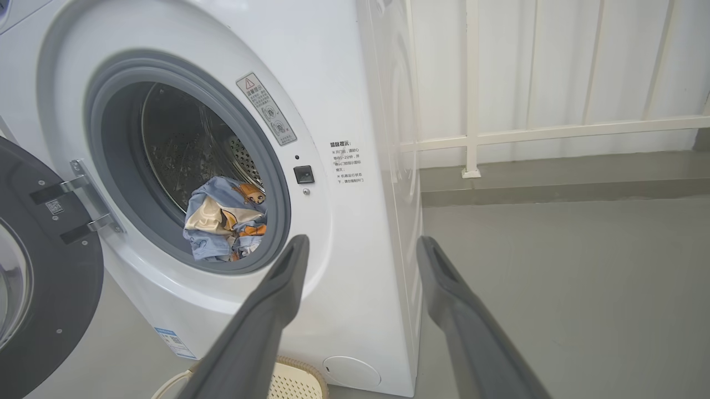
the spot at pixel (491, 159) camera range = 1217 millimetres
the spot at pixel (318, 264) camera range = 391 millimetres
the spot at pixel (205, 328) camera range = 556 millimetres
